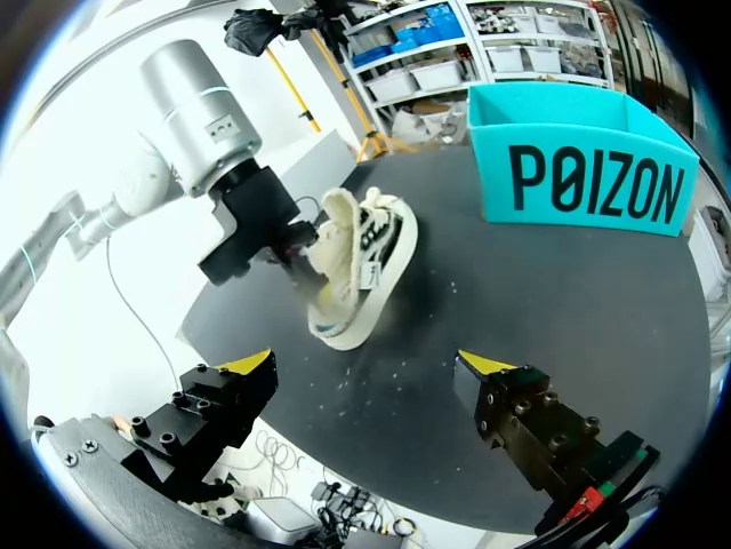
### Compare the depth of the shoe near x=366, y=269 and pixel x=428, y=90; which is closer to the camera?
shoe near x=366, y=269

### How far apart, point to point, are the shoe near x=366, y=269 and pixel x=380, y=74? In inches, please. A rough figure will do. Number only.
101

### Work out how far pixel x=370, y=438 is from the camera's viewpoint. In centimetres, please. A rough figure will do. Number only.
22

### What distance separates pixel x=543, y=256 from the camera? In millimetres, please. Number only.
257

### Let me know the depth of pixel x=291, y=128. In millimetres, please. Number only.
1729

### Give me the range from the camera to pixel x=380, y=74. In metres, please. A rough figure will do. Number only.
1.87

